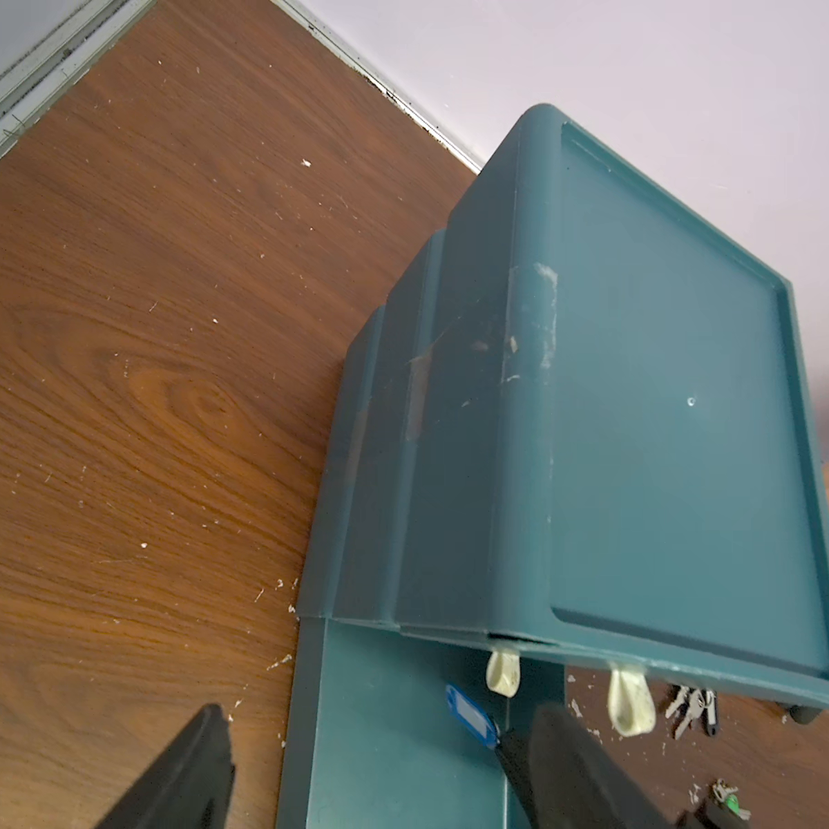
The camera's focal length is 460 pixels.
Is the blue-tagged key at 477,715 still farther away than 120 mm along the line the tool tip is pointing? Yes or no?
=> Yes.
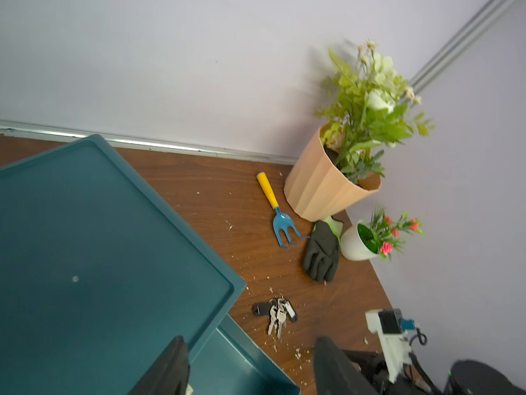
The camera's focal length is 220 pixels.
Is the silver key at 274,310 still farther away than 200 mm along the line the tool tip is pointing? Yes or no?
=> Yes.
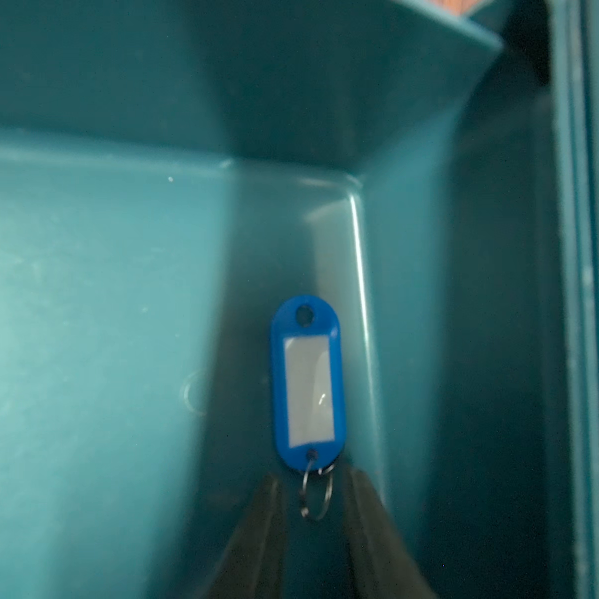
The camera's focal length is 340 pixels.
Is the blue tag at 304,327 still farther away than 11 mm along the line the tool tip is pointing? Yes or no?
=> Yes.
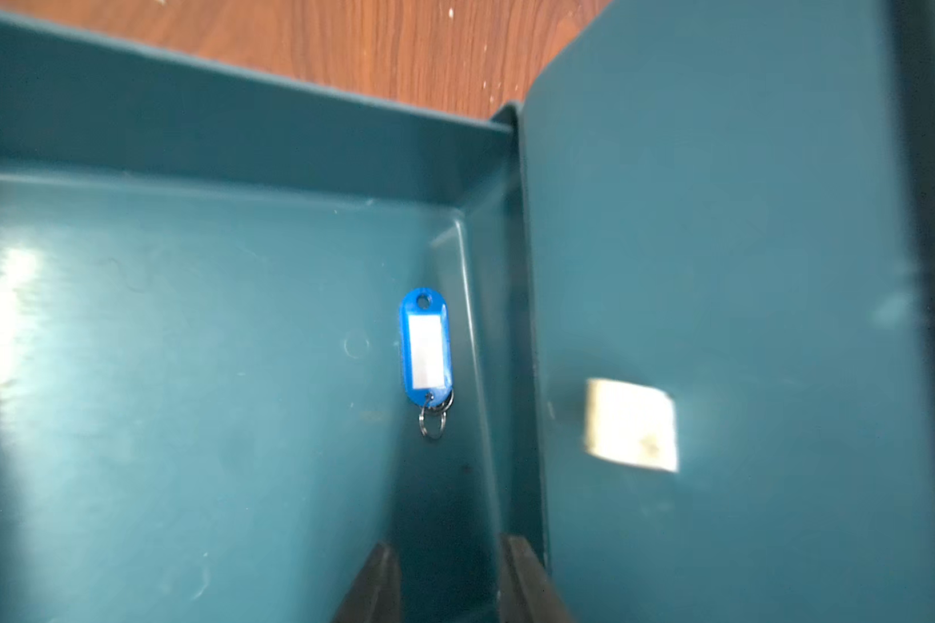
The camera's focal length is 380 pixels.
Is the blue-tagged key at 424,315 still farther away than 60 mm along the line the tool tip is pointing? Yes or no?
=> Yes.
